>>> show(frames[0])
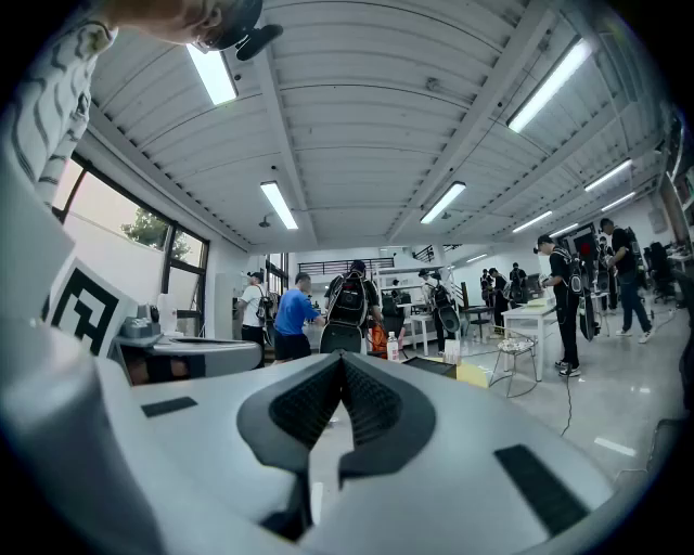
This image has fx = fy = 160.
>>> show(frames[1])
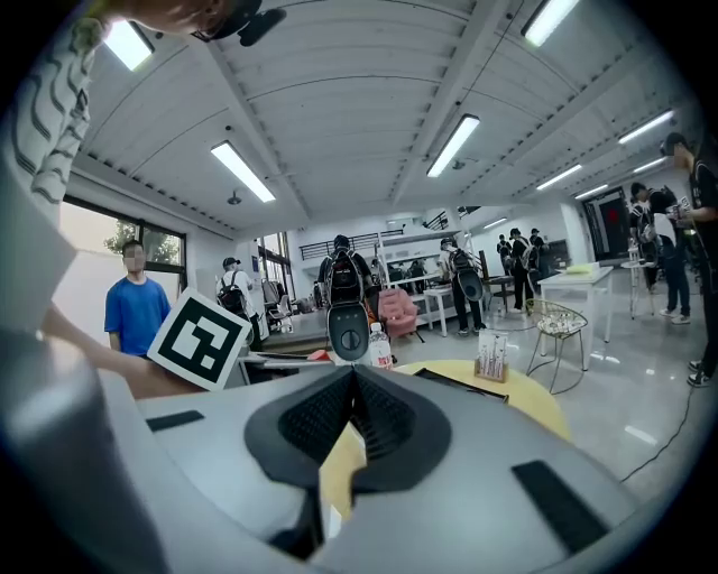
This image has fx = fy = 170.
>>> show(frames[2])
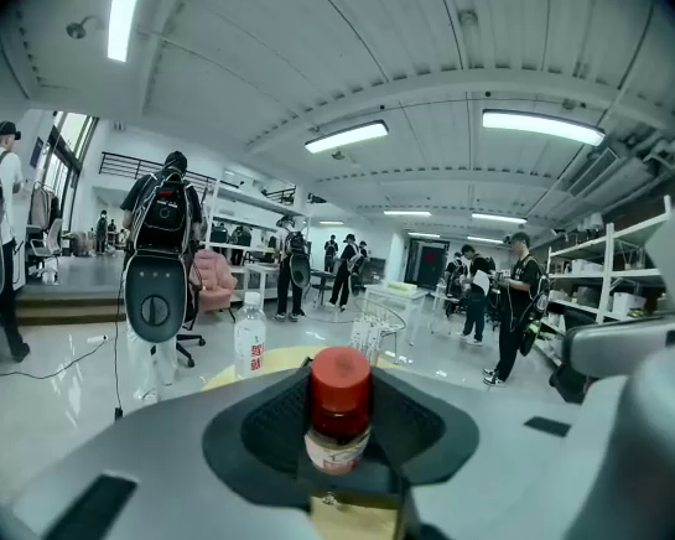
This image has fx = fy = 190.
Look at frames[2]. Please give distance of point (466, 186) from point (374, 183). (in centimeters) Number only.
185
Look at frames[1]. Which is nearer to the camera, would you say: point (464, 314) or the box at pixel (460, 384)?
box at pixel (460, 384)
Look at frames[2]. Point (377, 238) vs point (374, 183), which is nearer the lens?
point (374, 183)
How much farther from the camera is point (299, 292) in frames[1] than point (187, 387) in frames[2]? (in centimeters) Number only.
423
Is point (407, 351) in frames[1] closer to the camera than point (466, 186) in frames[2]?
Yes
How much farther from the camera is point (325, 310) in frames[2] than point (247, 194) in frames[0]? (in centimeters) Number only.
131
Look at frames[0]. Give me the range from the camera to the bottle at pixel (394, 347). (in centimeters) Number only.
87
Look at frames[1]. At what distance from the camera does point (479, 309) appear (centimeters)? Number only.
220
